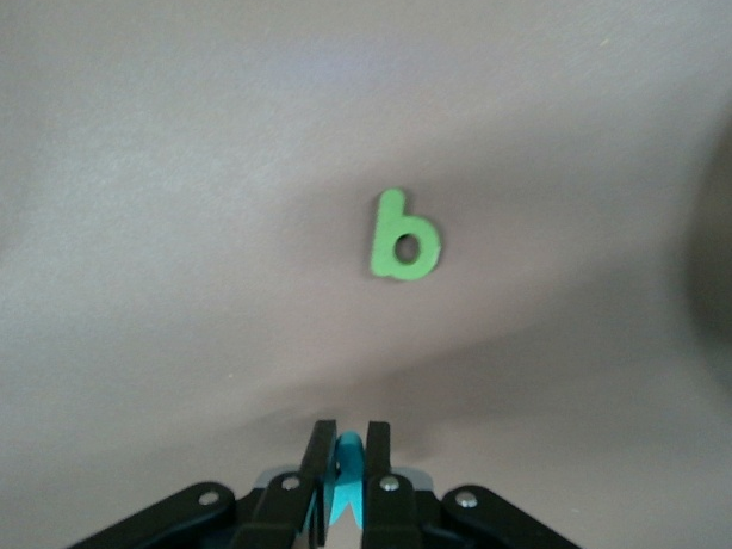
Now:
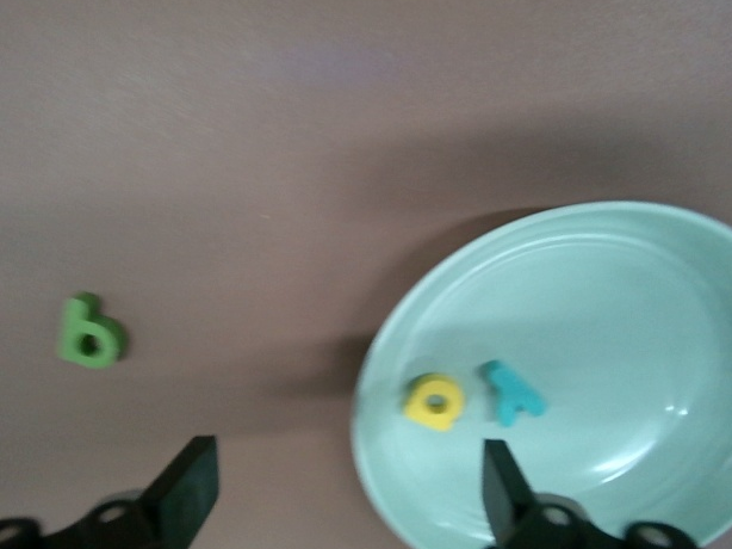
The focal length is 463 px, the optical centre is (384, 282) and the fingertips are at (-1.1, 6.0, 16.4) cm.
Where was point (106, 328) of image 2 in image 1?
[425, 222]
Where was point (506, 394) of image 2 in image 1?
out of view
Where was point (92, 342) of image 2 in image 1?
[408, 244]
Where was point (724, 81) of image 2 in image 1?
out of view
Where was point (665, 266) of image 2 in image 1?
out of view
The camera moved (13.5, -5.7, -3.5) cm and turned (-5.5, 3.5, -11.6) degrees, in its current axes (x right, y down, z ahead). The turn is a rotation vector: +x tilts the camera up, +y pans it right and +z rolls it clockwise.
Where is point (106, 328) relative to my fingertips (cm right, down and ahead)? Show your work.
In image 1: (425, 222)
Lens distortion: small
Without the rotation = (425, 222) rotated by (5.5, -3.5, 11.6) degrees = (413, 184)
Disparity in x = 413 - 106 = 307 px
Pixels from centre = 413 - 384 = 29 px
Depth = (focal length * move right - pixels from centre * move ahead) / disparity = (463 * 13.5 - 29 * (-3.5)) / 307 = (6250.5 - (-101.5)) / 307 = 6352 / 307 = 20.7 cm
Right of the camera ~ -12.6 cm
Down from the camera ~ 2.1 cm
Offset = (right, down, depth) - fingertips = (-12.6, 2.1, 20.7) - (-1.1, 6.0, 16.4) = (-11.5, -3.9, 4.3) cm
Would closing now pinch that exact spot? no
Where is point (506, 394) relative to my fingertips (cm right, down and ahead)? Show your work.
In image 1: out of view, so can't triangulate
Estimated depth ~ 21.6 cm
Right of the camera = (x - centre x) * depth / focal length = (506 - 384) * 21.6 / 463 = 5.7 cm
Down from the camera = (y - centre y) * depth / focal length = (394 - 282) * 21.6 / 463 = 5.2 cm
Offset = (right, down, depth) - fingertips = (5.7, 5.2, 21.6) - (-1.1, 6.0, 16.4) = (6.8, -0.8, 5.2) cm
Would closing now pinch that exact spot? no
